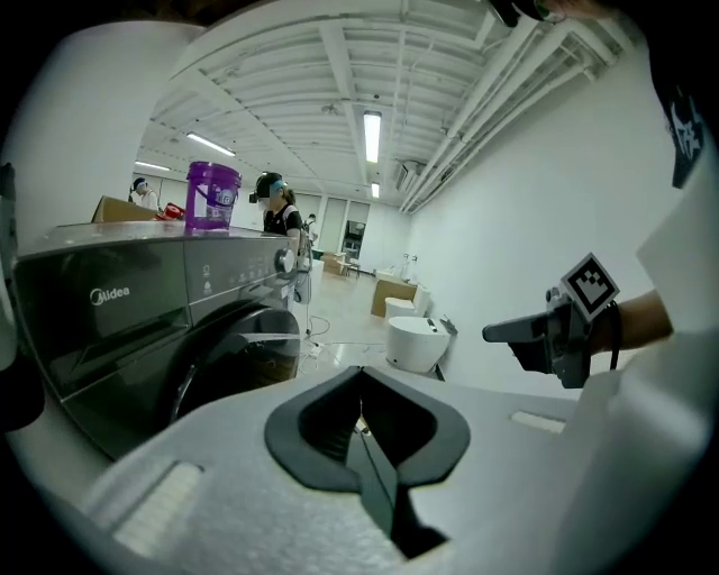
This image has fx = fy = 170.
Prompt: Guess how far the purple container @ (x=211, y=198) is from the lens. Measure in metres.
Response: 0.34 meters

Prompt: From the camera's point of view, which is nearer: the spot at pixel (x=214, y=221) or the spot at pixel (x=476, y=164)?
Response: the spot at pixel (x=214, y=221)

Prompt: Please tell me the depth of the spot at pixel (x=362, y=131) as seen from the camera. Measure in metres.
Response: 1.98 meters

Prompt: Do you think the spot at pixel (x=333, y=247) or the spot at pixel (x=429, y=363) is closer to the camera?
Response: the spot at pixel (x=429, y=363)

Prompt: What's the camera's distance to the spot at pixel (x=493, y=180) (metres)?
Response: 1.26 meters

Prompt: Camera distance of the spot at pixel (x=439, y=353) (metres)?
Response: 1.57 meters

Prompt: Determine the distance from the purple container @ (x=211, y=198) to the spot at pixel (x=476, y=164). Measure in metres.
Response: 2.55 meters

